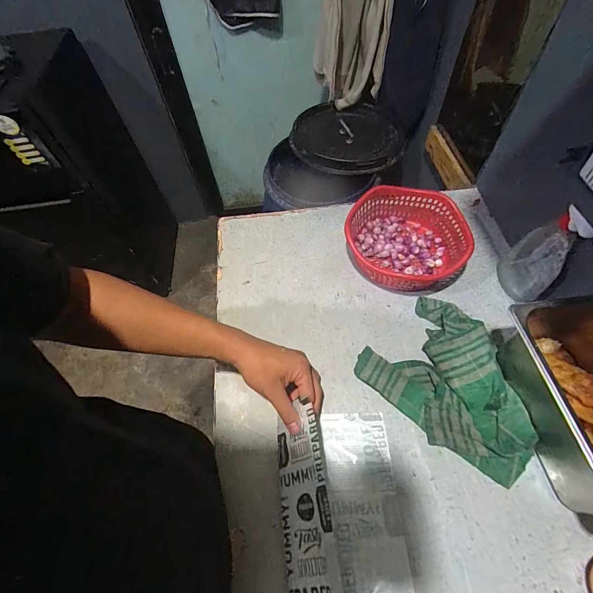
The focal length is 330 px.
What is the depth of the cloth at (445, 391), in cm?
52.4
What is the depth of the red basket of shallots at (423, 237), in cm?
66.3
